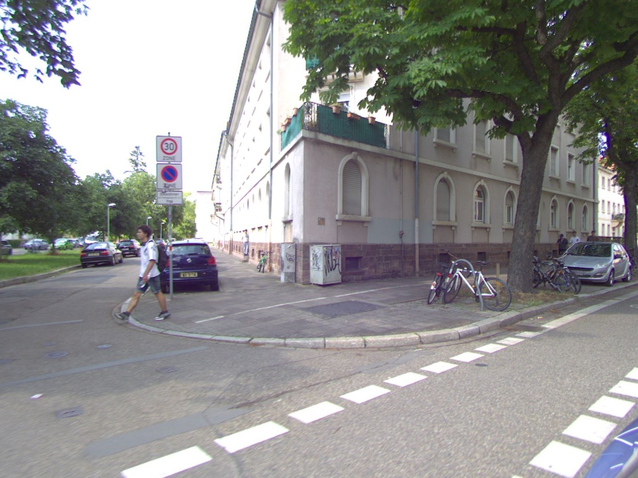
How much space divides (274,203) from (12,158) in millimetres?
20151

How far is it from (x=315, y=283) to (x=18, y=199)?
20060 millimetres

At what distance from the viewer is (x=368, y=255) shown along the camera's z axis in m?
12.9

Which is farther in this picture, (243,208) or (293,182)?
(243,208)

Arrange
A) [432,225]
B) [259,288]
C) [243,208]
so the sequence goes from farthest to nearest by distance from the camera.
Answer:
1. [243,208]
2. [432,225]
3. [259,288]

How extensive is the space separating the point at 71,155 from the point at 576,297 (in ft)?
113

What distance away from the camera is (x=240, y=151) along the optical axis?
29.5m

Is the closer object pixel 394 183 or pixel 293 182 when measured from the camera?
pixel 293 182

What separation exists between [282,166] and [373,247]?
4.18 m

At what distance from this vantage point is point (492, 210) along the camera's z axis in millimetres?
18800

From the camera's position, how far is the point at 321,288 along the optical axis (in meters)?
10.6

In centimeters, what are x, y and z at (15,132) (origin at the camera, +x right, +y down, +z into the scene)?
(-1660, -560, 2160)

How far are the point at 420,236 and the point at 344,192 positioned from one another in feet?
12.9

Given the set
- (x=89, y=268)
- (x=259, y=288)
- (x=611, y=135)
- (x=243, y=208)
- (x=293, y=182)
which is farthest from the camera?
(x=243, y=208)

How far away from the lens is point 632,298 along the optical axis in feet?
36.2

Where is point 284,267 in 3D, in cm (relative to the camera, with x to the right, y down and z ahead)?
(-103, 81, 1202)

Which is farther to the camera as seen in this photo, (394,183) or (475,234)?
(475,234)

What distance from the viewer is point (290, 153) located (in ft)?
42.4

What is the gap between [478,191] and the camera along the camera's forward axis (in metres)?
17.9

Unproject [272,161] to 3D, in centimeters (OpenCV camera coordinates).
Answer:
(-182, -290, 1589)

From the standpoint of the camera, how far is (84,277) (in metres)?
15.7

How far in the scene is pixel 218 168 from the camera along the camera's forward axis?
174 ft

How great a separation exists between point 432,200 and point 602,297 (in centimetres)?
609
